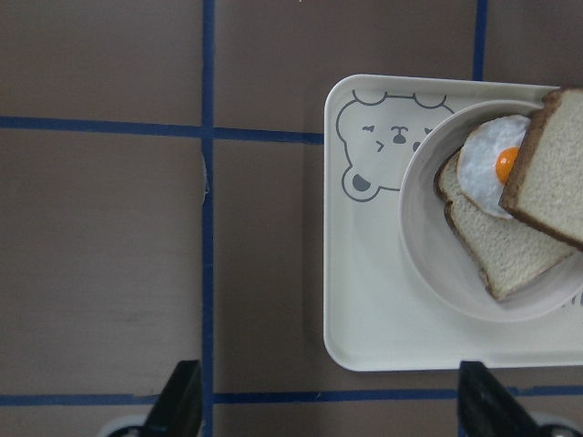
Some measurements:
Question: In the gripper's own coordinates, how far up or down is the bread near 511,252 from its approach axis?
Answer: Up: 0.7 cm

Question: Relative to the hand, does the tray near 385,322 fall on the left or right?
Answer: Right

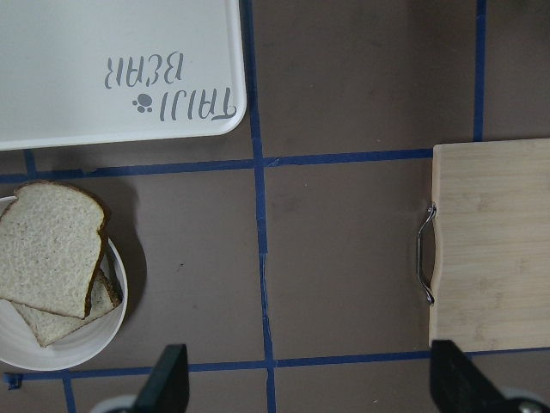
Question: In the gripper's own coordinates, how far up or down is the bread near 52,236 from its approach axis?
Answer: Up: 0.6 cm

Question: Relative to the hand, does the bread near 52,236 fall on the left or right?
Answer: Left

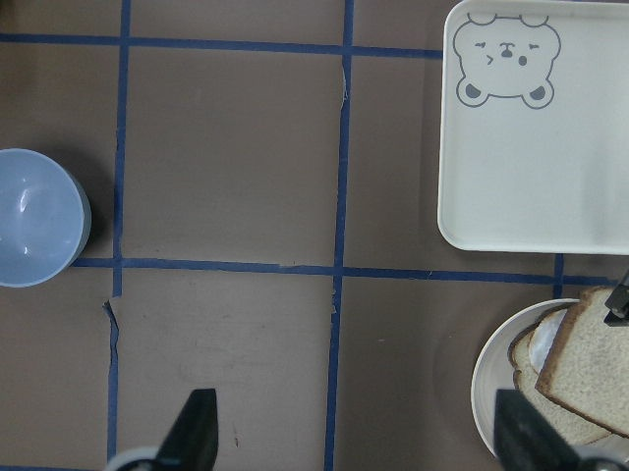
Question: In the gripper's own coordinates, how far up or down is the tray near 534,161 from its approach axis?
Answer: Up: 10.4 cm

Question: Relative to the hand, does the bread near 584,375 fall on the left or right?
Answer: Right

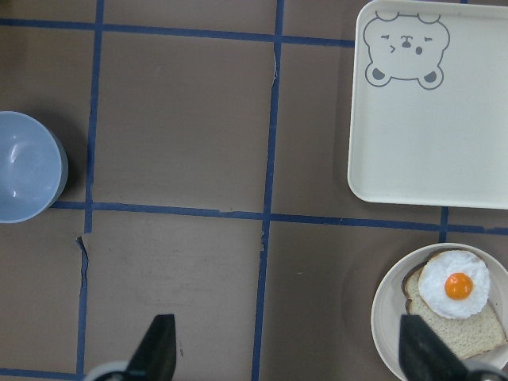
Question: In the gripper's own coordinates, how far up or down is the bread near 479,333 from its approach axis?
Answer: Down: 16.3 cm

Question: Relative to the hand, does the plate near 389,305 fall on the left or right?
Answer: Right

